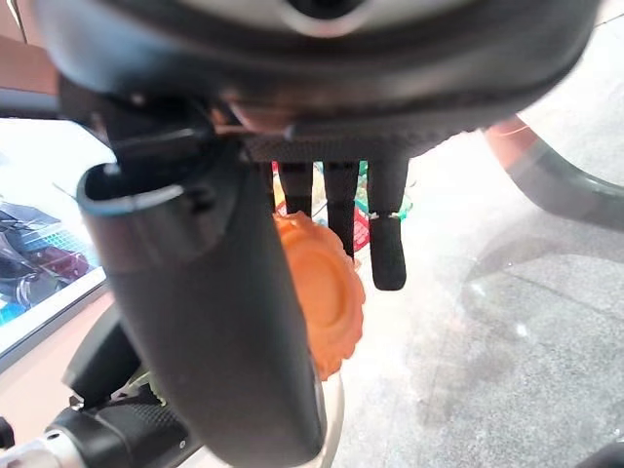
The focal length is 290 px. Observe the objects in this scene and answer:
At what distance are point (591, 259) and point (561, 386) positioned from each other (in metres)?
0.202

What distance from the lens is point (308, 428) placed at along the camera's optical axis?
8.0 cm

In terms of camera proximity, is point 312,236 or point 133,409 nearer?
point 312,236

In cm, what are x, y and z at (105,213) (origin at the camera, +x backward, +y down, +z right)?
(-4.8, -0.5, -3.4)

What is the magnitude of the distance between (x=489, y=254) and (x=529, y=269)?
0.078 metres

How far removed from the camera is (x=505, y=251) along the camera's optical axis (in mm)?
571

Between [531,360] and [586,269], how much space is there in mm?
164

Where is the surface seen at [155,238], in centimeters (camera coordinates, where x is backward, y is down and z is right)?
(-4.9, -0.1, -2.6)

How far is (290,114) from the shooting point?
5.2cm

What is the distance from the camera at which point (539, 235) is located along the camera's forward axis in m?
0.536

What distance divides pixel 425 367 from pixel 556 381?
198 mm

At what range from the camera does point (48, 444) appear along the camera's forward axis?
17.0 centimetres

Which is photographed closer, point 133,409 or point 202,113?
point 202,113

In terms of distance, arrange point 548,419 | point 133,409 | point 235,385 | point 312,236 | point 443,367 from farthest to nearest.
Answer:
point 443,367 → point 548,419 → point 133,409 → point 312,236 → point 235,385

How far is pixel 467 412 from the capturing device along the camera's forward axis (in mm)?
457

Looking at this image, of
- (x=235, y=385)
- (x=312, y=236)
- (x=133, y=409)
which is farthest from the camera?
(x=133, y=409)

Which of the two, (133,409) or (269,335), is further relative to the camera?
(133,409)

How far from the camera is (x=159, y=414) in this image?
0.193m

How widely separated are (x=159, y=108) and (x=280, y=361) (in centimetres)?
5.7

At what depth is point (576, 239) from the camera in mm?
484

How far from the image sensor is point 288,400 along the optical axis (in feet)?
0.240

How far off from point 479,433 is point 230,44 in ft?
1.828

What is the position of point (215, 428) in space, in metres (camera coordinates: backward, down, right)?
(-0.070, 0.044, -0.023)
